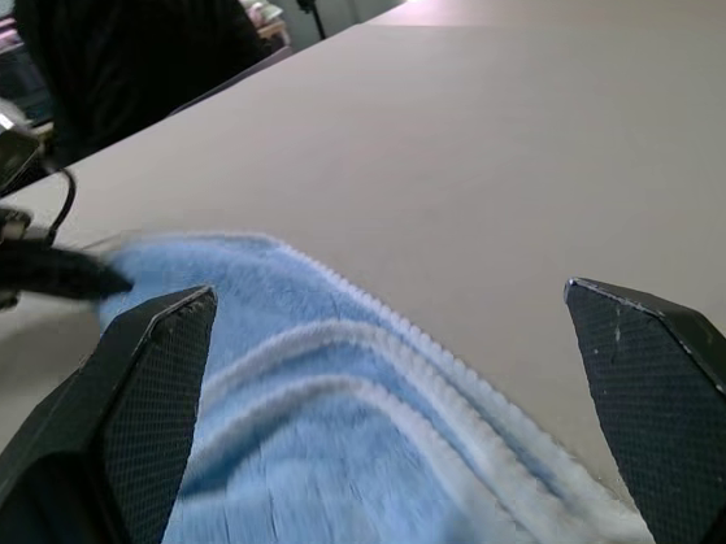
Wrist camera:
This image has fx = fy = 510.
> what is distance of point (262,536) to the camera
14.4 centimeters
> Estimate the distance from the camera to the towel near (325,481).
15.2 centimeters
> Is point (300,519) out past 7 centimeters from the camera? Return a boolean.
true
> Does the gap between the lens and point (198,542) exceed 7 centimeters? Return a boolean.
true
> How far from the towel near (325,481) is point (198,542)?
4.2 centimeters
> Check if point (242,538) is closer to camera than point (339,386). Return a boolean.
true
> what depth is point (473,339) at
19.2 centimeters
